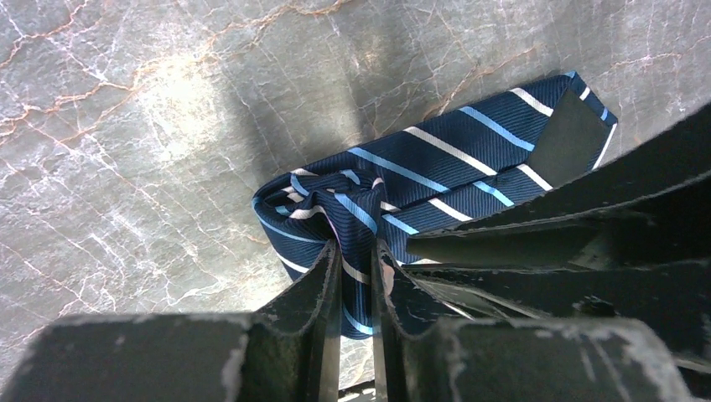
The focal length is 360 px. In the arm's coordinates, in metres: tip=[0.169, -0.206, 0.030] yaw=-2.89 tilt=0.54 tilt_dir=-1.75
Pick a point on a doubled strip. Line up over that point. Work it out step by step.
Doubled strip: at (413, 130)
Where the gripper would land: (345, 224)
Gap right in the image ≈ 0.030 m
Gap up in the image ≈ 0.043 m
Image right, in the arm's axes = (cos(yaw), sin(yaw)) = (cos(-2.89), sin(-2.89)) = (-0.969, -0.249)
Image up, in the arm's axes = (-sin(yaw), cos(yaw)) = (0.249, -0.969)
Move = gap right × image right + gap up × image up = 0.030 × (-0.969, -0.249) + 0.043 × (0.249, -0.969) = (-0.018, -0.049) m
New position = tip + move = (0.169, -0.206) + (-0.018, -0.049) = (0.151, -0.255) m
Distance to move = √((-0.018)² + (-0.049)²) = 0.052 m
Lined up already (within 0.02 m)? 0.052 ≥ 0.02, so no
